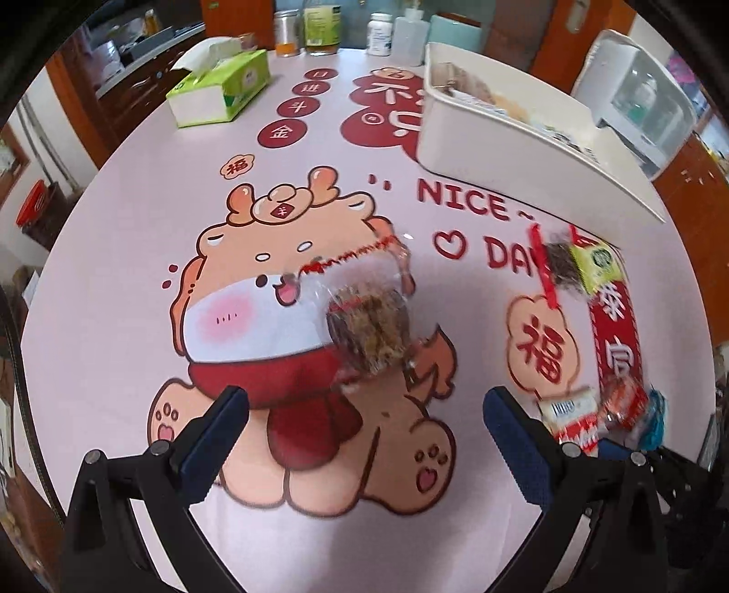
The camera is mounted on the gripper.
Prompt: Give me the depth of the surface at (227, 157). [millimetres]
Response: 239 millimetres

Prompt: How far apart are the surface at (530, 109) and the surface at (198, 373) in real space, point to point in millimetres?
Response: 536 millimetres

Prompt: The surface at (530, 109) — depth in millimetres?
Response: 298 millimetres

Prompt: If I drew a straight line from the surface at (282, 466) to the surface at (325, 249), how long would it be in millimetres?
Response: 151 millimetres

